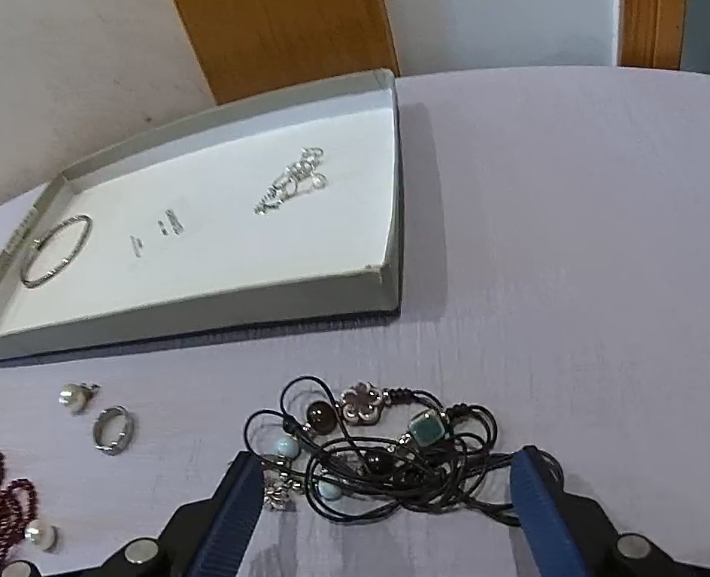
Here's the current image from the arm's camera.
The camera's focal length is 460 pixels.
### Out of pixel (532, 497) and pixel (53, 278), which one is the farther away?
Pixel (53, 278)

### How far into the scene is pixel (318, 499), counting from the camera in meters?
0.140 meters

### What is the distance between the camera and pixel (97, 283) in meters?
0.258 meters

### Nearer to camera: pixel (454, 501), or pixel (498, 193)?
Pixel (454, 501)

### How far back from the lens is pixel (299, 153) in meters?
0.290 meters

